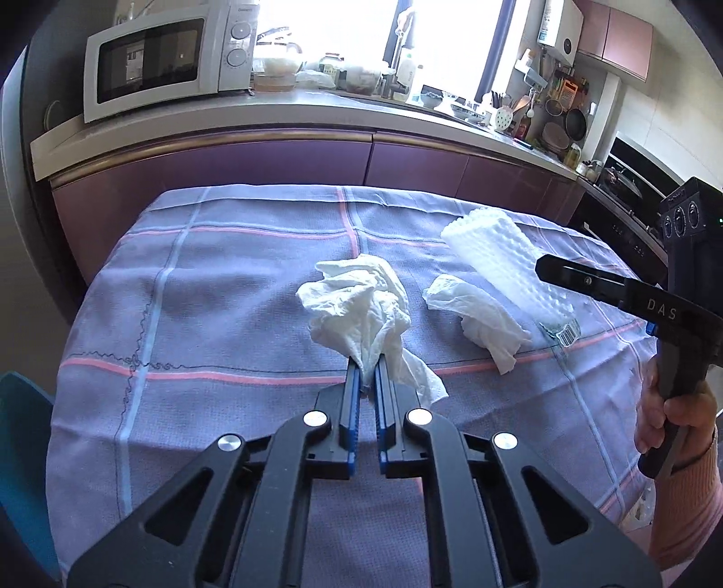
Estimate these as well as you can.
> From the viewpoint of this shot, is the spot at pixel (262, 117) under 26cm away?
nope
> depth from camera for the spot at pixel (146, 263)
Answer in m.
About 0.180m.
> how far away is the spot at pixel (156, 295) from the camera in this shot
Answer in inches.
Looks like 6.5in.
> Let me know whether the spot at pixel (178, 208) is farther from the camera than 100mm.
yep
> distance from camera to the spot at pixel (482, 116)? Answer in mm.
The camera is 1135mm from the spot at pixel (482, 116).
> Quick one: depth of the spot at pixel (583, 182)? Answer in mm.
Depth: 1121mm.
